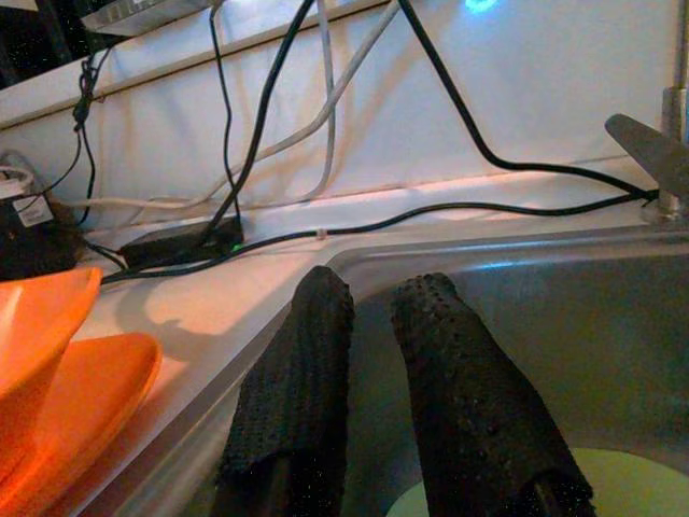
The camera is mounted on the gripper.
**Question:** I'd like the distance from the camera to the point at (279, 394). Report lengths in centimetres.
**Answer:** 6.3

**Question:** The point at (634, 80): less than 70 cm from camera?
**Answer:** yes

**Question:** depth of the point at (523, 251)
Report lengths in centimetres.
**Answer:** 31.6

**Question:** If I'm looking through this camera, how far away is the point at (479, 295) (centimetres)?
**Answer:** 31.8

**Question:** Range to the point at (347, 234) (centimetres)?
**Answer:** 43.7

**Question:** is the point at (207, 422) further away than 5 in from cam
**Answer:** yes

